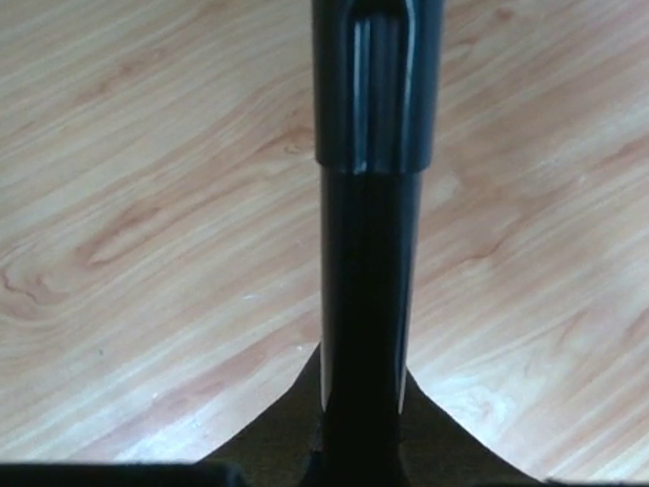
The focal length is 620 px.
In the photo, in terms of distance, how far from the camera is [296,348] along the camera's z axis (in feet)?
1.13

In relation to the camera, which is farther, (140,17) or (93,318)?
(140,17)

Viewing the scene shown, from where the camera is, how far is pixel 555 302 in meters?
0.36

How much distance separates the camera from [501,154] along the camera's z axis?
37.0 centimetres

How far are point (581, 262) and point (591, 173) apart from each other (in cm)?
5.6

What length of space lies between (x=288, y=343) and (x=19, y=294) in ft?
0.48

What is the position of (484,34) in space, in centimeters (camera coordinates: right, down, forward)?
(9.9, -12.8, 37.9)

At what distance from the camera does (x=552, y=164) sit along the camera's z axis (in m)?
0.37

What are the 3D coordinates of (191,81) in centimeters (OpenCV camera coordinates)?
(-7.5, -9.2, 36.1)

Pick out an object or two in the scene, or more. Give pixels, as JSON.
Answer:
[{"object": "shaft", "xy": [367, 215]}]

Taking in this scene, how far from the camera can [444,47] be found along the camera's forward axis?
376mm

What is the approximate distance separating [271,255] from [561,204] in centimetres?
17.8

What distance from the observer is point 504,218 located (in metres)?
0.36

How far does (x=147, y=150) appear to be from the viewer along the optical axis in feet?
1.16

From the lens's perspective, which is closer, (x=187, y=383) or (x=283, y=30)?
(x=187, y=383)

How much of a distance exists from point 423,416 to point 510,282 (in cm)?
28.2

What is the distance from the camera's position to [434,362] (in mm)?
350

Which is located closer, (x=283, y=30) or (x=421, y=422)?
(x=421, y=422)
